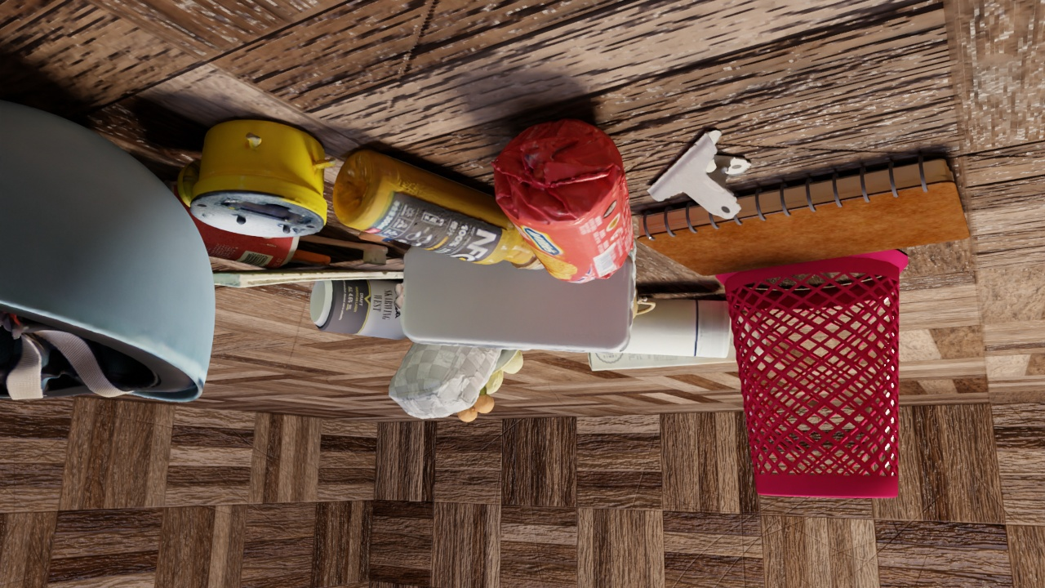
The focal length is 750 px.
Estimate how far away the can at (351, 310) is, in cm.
82.4
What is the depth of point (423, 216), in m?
0.529
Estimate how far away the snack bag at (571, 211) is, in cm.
49.5
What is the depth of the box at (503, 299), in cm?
65.6
